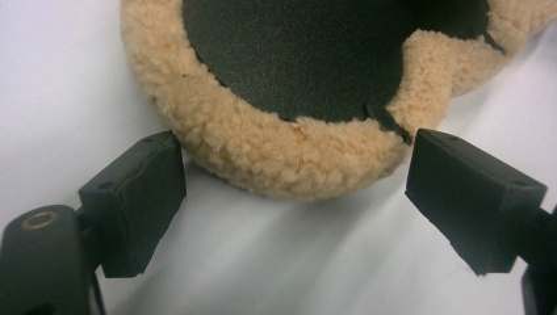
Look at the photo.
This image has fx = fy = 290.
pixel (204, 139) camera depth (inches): 3
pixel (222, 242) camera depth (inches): 4
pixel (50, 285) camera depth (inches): 2
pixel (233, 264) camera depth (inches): 4
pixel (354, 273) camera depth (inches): 4
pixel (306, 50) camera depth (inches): 4
